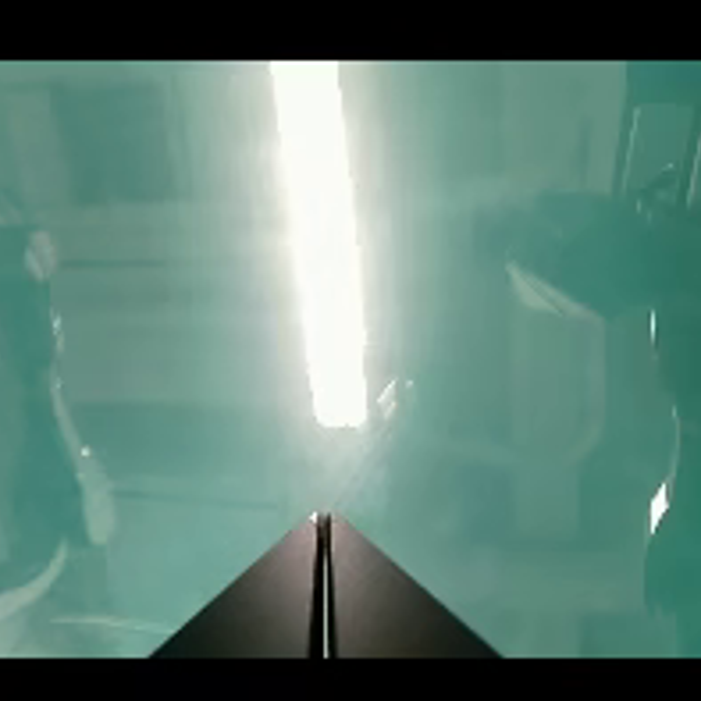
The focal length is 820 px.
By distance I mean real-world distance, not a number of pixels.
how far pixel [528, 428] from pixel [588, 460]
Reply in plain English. Somewhere around 1.0 in.
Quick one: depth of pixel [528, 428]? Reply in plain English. The camera is 12.1 in from pixel [528, 428].
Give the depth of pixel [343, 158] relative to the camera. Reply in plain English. It's 11.5 in away.
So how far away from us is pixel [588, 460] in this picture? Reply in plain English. It's roughly 12.0 in from the lens.
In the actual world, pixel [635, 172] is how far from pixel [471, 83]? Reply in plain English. The distance is about 2.3 in.
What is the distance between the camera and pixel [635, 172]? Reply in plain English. The depth is 10.7 in.
